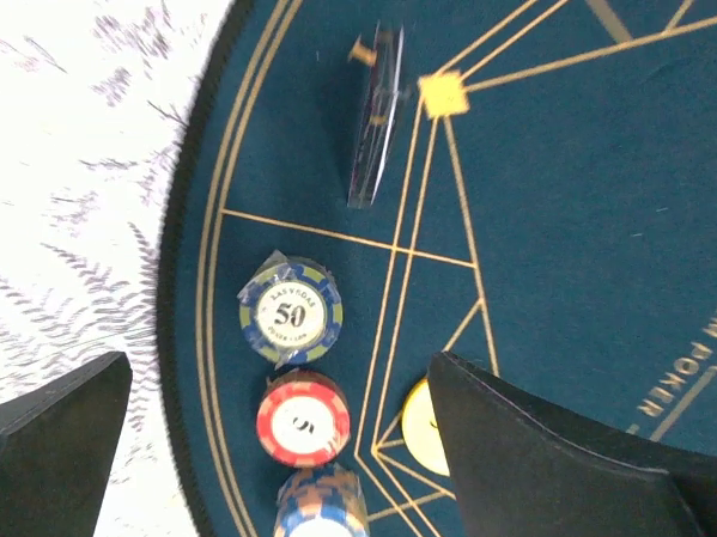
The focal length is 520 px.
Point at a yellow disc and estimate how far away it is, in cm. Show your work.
Position in the image: (419, 427)
Edges: (410, 391), (429, 469)
Apparent span = √((429 − 410)² + (469 − 391)²) = 80 px
Actual span ≈ 3.7 cm
Depth = focal length × actual span ÷ apparent span = 520 × 3.7 ÷ 80 = 24.1 cm
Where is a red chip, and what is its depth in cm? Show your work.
Position in the image: (303, 419)
Edges: (256, 418), (350, 418)
Apparent span = 350 − 256 = 94 px
Actual span ≈ 4.0 cm
Depth = focal length × actual span ÷ apparent span = 520 × 4.0 ÷ 94 = 22.1 cm
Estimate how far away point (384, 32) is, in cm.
19.6
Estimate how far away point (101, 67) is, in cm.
21.2
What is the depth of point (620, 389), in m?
0.22
